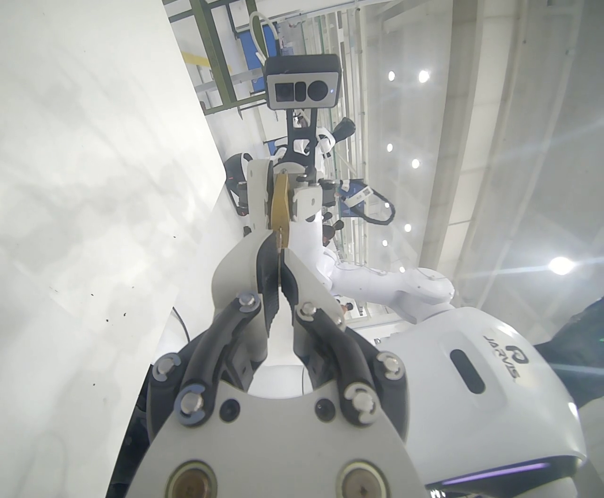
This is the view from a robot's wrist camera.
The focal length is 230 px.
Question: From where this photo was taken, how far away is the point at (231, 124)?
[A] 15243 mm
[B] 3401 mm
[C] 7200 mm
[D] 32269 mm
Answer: [B] 3401 mm

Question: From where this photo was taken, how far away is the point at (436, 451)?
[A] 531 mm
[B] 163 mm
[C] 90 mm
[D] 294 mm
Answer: [D] 294 mm

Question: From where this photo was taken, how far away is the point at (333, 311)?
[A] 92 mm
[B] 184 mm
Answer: [A] 92 mm

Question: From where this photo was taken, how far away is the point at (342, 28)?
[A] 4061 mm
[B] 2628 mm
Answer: [A] 4061 mm

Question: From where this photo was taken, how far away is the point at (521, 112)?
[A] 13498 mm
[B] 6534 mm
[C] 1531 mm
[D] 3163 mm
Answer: [D] 3163 mm

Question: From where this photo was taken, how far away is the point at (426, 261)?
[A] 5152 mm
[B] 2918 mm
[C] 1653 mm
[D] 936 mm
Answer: [A] 5152 mm

